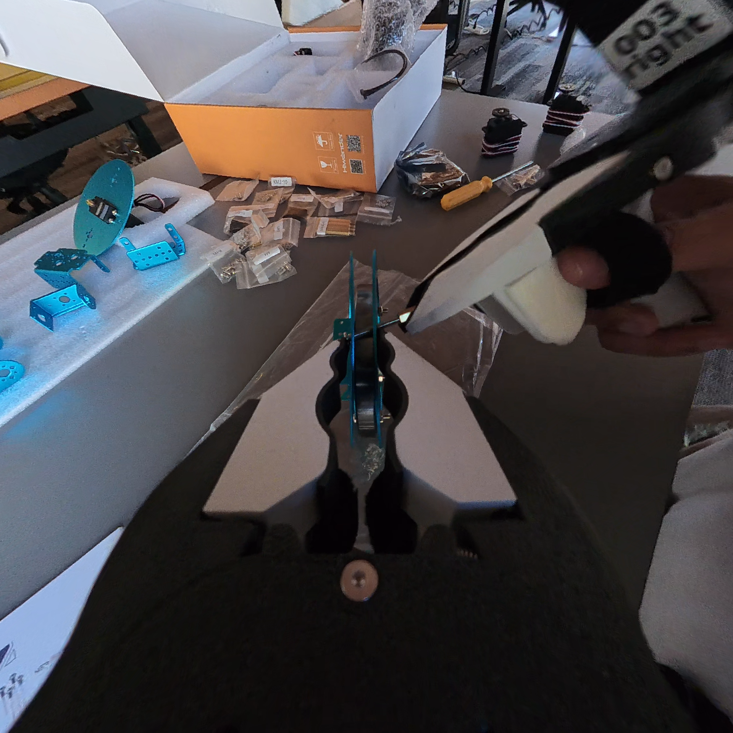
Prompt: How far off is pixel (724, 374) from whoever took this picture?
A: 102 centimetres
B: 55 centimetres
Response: A

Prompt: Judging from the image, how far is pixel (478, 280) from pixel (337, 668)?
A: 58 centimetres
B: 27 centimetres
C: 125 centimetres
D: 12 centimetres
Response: D

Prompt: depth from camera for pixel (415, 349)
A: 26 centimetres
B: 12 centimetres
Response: A

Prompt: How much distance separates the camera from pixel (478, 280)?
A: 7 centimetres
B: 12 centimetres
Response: B

